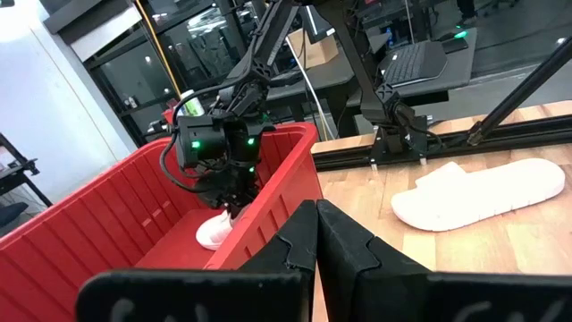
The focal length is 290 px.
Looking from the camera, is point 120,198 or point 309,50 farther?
point 309,50

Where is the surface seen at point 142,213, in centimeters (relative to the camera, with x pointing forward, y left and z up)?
(65.5, 33.2, -11.3)

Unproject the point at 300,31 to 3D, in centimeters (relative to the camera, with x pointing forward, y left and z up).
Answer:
(123.6, -5.2, 56.5)

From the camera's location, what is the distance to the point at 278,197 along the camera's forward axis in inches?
15.23

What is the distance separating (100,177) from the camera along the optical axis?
57.9 cm

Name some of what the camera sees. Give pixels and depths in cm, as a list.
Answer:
- light pink slide (214, 230): 59.0 cm

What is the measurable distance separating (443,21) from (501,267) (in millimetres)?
3785

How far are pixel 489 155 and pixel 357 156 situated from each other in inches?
11.08

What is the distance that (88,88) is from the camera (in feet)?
14.360

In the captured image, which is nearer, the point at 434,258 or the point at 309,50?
the point at 434,258

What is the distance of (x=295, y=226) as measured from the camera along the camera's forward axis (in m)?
0.080

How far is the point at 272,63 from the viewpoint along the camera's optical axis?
1.536ft

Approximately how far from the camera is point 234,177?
47.9 cm

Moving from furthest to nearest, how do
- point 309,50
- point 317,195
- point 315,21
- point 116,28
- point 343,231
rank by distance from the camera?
point 116,28
point 309,50
point 315,21
point 317,195
point 343,231

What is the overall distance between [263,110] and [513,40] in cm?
387.2

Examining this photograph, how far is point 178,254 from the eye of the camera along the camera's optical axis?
2.047ft

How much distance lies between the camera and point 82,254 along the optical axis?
0.542 meters

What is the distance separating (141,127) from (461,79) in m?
5.199
